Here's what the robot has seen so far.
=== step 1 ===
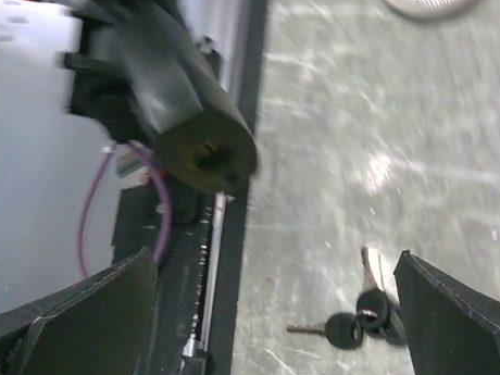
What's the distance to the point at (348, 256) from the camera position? That's 329 mm.
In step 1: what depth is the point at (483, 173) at Somewhere near 296 mm.
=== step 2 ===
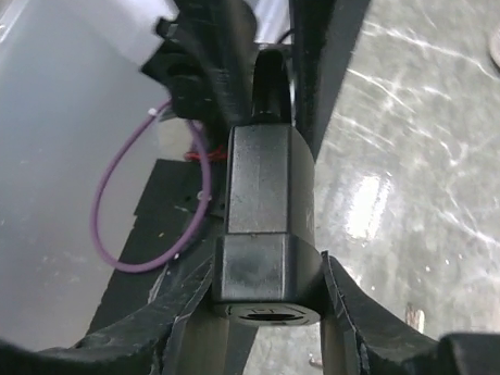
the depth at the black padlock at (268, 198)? It's about 106 mm away.
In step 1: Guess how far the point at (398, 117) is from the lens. Maybe 349 mm.
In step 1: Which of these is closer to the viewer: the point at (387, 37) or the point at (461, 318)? That would be the point at (461, 318).
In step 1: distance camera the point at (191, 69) 139 mm from the camera.
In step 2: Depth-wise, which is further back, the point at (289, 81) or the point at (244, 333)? Probably the point at (244, 333).
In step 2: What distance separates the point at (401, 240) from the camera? It's 331 mm away.
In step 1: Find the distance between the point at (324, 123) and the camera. The point at (324, 123) sits about 386 mm away.
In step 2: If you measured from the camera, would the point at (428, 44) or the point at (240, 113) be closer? The point at (240, 113) sits closer.
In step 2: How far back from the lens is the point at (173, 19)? Close to 306 mm.
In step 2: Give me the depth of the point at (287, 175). About 108 mm.
